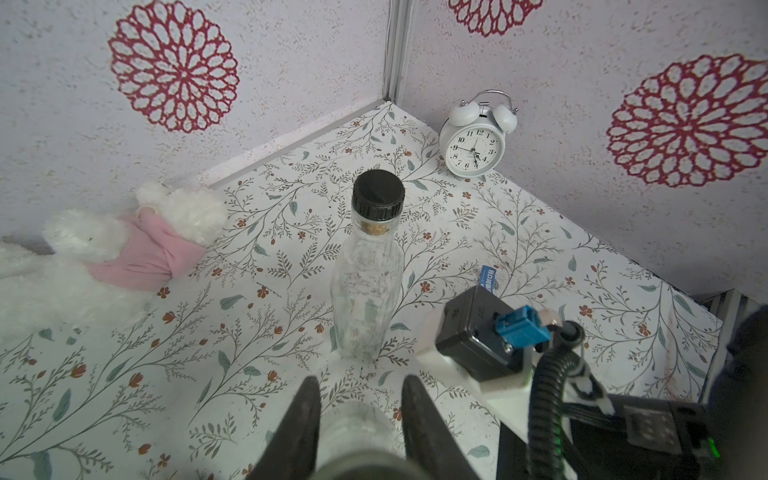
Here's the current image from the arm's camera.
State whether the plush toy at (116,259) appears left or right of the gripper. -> left
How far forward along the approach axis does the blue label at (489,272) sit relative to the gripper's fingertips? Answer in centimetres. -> 28.7
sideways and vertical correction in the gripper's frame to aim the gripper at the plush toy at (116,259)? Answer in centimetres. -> left by 26.6, then down by 6.1
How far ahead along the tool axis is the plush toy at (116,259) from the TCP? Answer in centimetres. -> 18.4
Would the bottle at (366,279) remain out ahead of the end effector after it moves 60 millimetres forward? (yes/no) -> Yes.
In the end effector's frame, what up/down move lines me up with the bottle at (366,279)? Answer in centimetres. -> down by 2.5
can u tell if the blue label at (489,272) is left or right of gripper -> right
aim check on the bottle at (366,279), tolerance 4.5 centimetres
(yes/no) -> Yes.
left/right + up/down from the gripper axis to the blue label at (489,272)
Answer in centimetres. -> right by 19.3, then down by 14.7
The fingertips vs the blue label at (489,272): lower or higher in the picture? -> Lower.
